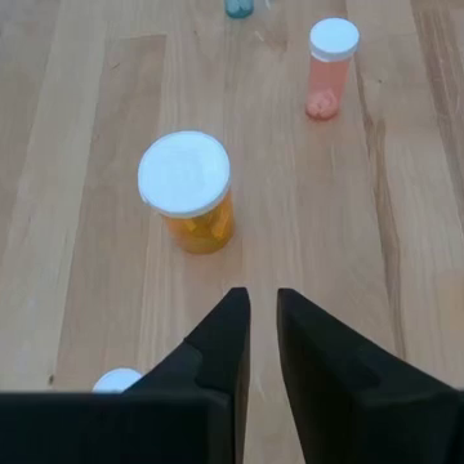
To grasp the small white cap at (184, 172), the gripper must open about 44 millimetres.
